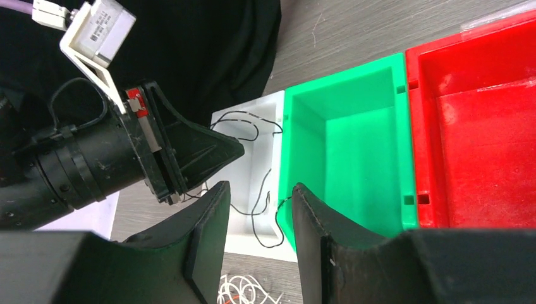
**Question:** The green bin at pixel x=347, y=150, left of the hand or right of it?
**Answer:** right

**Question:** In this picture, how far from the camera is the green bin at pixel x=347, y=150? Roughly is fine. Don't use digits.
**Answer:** thirty-two centimetres

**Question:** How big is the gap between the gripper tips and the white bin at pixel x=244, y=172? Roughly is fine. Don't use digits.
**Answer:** twenty-five centimetres

